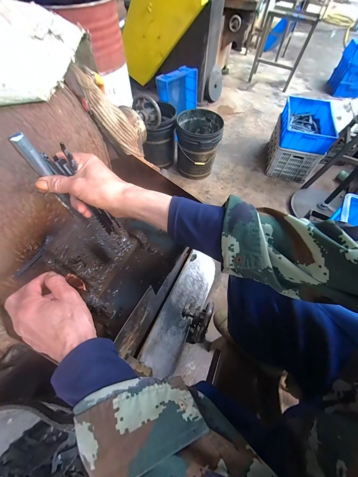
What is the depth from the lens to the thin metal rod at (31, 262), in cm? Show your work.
Edges: (44, 248), (15, 276)
Real span across the view: about 8.1 cm
Apparent span = sqrt((44 - 15)^2 + (276 - 248)^2) = 40 px
Focal length: about 200 px
Depth = focal length * real span / apparent span = 200 * 8.1 / 40 = 40.5 cm
